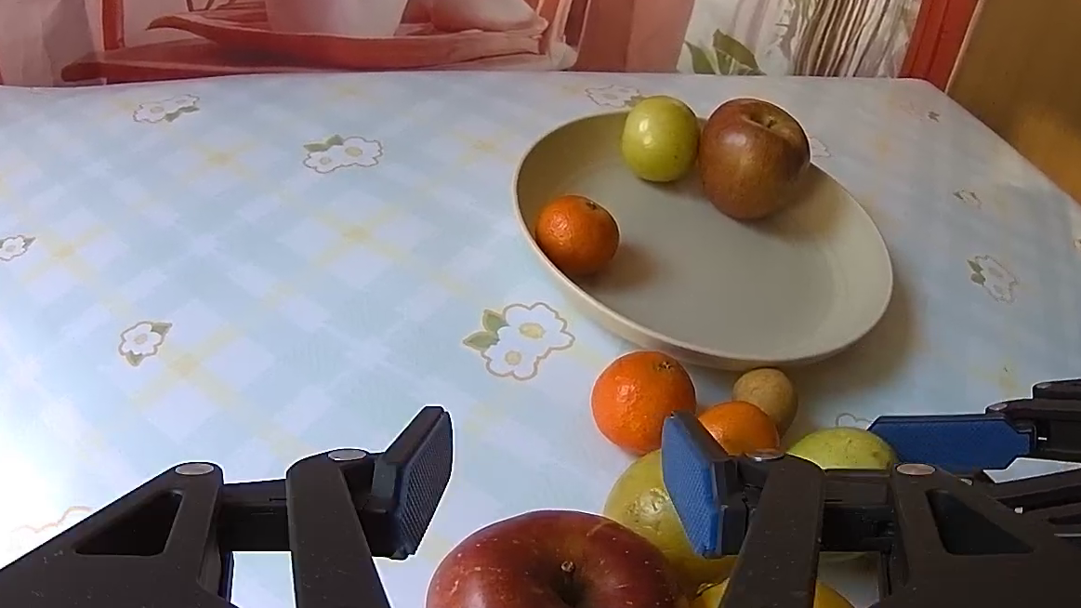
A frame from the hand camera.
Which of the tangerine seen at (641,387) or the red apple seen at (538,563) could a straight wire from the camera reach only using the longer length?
the tangerine

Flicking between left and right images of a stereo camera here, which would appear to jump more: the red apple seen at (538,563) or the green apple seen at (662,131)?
the red apple

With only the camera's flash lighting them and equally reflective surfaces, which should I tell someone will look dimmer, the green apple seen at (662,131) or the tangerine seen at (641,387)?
the green apple

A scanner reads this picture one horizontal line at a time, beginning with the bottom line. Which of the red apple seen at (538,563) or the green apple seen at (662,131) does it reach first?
the red apple

